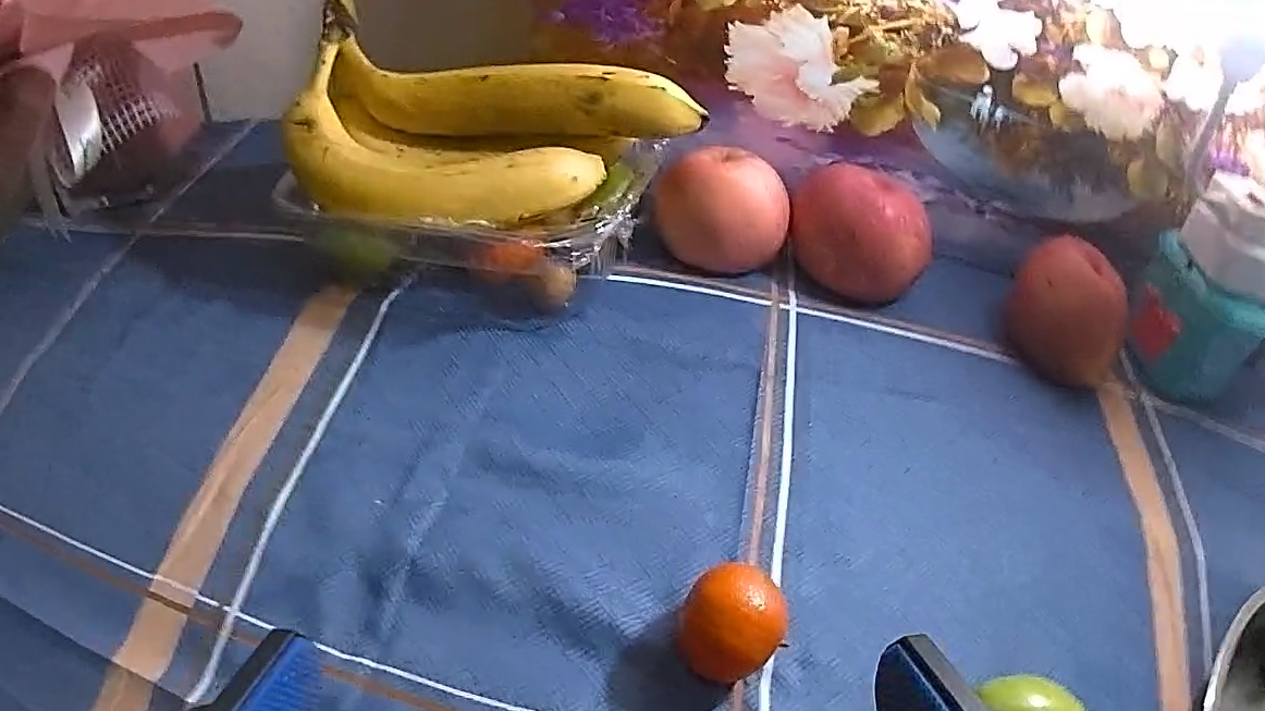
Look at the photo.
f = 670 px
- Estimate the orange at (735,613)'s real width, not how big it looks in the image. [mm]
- Something like 38 millimetres.
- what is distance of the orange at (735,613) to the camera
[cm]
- The depth is 19.8 centimetres.
